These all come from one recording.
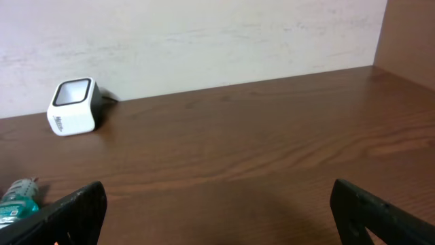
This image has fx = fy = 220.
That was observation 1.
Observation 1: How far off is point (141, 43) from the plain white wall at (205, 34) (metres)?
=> Approximately 0.156 m
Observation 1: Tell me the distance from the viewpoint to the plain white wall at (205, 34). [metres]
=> Approximately 0.540 m
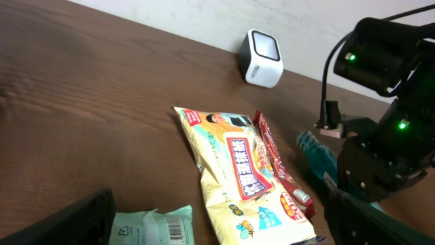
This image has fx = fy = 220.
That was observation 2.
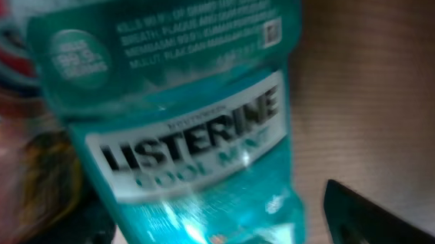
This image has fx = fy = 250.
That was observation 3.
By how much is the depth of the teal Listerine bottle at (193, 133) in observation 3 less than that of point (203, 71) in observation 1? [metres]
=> 0.522 m
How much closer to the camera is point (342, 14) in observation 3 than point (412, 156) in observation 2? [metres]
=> 0.123 m
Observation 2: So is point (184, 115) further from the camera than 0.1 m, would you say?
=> Yep
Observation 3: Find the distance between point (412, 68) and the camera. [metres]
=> Approximately 0.130 m
